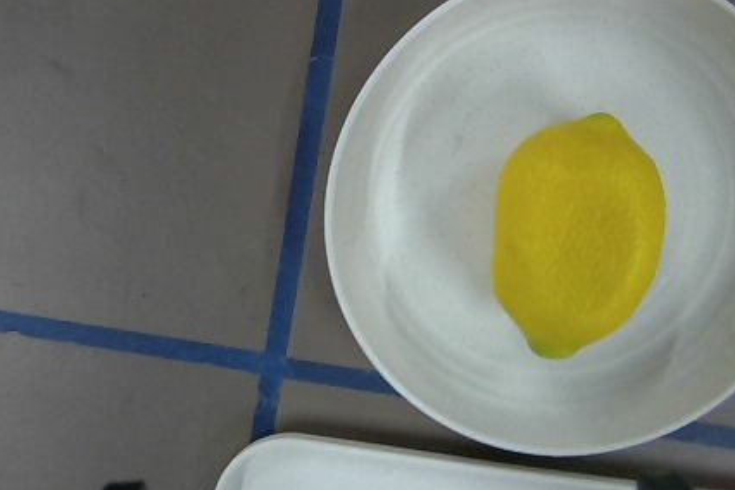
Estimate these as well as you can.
[request] distance camera the lemon
[reply] ~282 mm
[request] Determine the length of the lemon.
[reply] ~85 mm
[request] width of the lemon?
[reply] ~59 mm
